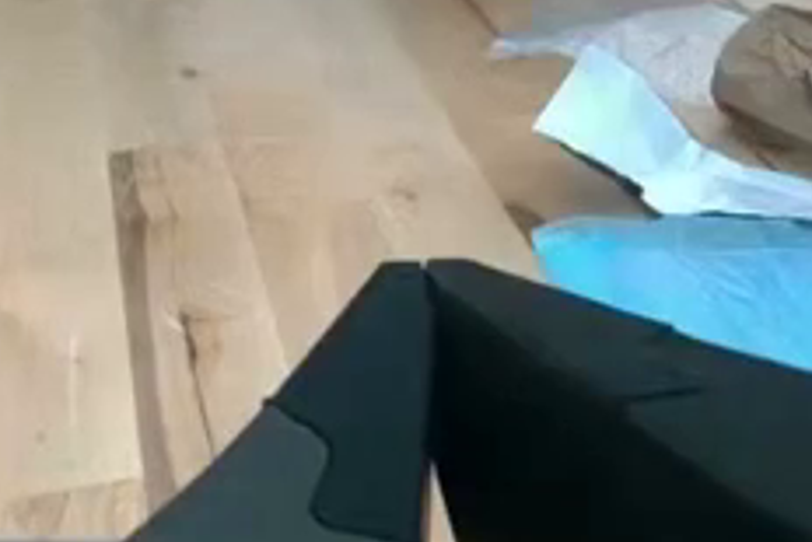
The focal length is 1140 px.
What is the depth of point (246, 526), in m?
0.06
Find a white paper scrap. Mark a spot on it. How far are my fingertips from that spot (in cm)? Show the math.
Where the fingertips would meet: pixel (422, 303), depth ~ 10.9 cm
White paper scrap: pixel (607, 117), depth ~ 41.5 cm
Forward = object depth - fingertip depth = 41.5 - 10.9 = 30.6 cm
Right of the fingertips ~ 9.7 cm
Down from the fingertips ~ -1.6 cm
Total distance = sqrt(forward**2 + right**2 + down**2) = sqrt(30.6**2 + 9.7**2 + (-1.6)**2) = 32.1 cm
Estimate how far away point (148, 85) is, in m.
0.49
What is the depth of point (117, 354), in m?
0.34
